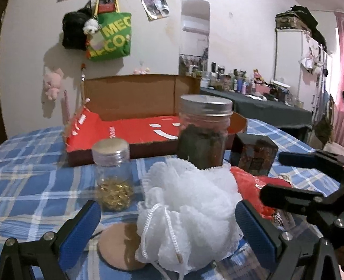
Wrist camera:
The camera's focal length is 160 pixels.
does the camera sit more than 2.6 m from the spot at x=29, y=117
No
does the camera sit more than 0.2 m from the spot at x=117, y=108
Yes
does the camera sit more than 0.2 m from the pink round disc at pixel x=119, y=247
No
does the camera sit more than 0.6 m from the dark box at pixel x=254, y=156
No
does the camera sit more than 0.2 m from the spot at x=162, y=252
No
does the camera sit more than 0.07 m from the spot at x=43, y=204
Yes
